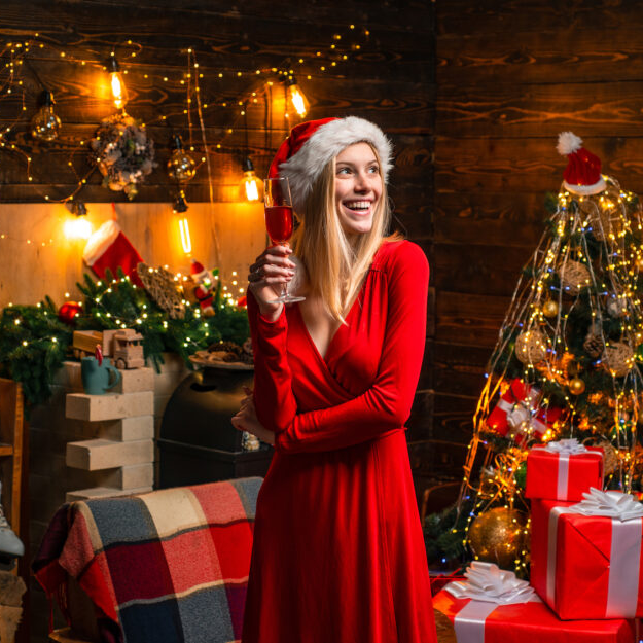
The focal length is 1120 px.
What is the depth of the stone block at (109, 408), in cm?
366.4
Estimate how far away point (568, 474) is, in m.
3.35
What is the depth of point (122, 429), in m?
3.75
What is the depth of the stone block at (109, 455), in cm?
369.3
